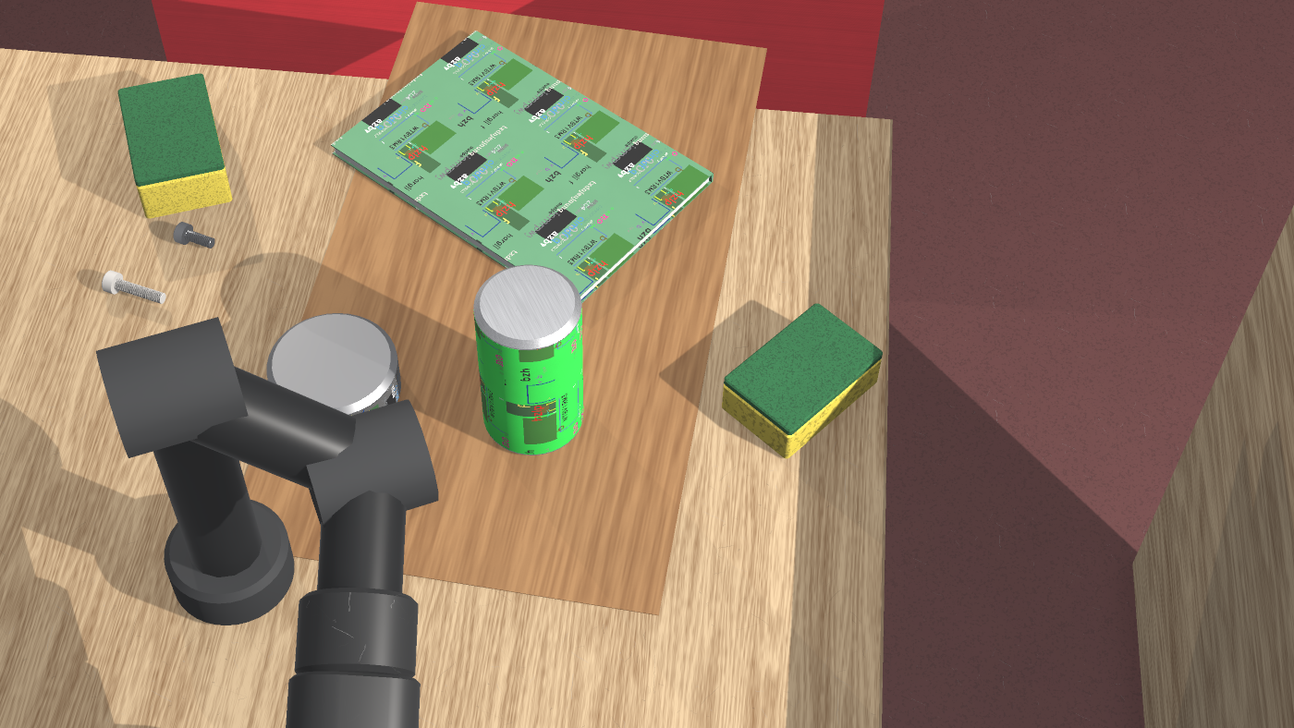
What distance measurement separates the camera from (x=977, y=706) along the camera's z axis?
1784mm

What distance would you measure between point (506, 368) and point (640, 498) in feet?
0.43

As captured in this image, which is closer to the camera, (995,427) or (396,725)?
(396,725)

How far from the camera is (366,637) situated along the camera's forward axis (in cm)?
91.9

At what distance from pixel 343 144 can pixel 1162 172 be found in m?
1.20

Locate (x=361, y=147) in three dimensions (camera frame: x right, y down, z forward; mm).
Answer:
(-209, -159, 1350)

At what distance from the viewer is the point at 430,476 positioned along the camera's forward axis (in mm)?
958

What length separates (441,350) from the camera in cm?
125.3

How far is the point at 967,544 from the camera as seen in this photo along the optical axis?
6.210 ft

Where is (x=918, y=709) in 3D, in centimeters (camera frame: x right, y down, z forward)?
(26.2, 33.4, 178.0)

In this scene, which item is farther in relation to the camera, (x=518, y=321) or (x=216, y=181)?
(x=216, y=181)

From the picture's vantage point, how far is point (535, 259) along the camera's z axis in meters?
1.29

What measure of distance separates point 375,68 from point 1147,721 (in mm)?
993

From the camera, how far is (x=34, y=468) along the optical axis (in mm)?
1190

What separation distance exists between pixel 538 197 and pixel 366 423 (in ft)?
1.31

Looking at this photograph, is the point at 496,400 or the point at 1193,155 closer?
the point at 496,400

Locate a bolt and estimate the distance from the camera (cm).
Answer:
(117, 284), 126.9 cm

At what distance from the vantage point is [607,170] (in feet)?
4.40
